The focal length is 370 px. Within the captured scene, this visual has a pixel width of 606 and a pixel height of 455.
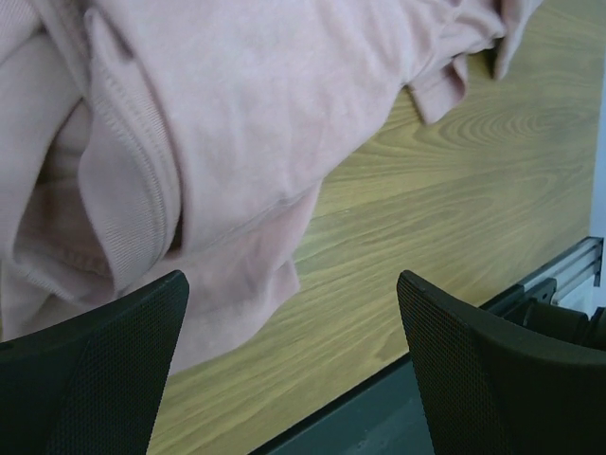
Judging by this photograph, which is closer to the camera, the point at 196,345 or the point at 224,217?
the point at 224,217

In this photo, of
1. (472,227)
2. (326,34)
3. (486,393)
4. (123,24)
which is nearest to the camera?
(486,393)

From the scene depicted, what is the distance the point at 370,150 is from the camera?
0.264 metres

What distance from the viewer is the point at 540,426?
2.40 inches

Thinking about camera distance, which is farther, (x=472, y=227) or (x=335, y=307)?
(x=472, y=227)

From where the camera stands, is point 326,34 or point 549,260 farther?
point 549,260

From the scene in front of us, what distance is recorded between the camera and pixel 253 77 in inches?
5.99

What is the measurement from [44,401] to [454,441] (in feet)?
0.305

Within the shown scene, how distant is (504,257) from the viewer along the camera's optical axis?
0.425 meters

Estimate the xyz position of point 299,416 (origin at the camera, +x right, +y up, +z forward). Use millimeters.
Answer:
(-4, -127, 253)

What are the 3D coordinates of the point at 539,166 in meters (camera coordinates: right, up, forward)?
(0.290, 0.081, 0.456)

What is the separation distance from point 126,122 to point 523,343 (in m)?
0.122

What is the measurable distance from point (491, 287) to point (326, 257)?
0.260 m

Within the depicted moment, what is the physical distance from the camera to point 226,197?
15.8 centimetres

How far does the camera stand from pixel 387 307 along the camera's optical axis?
0.299 m

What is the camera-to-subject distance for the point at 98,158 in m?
0.122

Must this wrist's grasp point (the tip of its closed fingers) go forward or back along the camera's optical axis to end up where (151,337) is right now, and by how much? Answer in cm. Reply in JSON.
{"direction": "back", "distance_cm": 3.4}

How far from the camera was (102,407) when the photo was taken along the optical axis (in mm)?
88

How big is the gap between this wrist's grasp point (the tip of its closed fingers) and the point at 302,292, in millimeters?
94

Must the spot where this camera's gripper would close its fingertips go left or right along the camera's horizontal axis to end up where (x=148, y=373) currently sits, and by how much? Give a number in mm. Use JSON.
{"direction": "left", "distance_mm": 42}

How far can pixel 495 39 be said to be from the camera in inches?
12.47

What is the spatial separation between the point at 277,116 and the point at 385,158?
0.419 feet

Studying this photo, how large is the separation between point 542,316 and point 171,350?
0.458 m

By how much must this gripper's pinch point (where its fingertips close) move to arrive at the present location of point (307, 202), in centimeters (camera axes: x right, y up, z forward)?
(0.7, 3.6, 6.3)

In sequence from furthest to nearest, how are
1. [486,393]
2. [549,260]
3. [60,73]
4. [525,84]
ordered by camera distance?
1. [549,260]
2. [525,84]
3. [60,73]
4. [486,393]

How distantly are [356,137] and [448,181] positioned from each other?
0.164 meters

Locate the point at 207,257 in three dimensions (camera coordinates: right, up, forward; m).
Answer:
(-0.050, -0.013, 0.191)
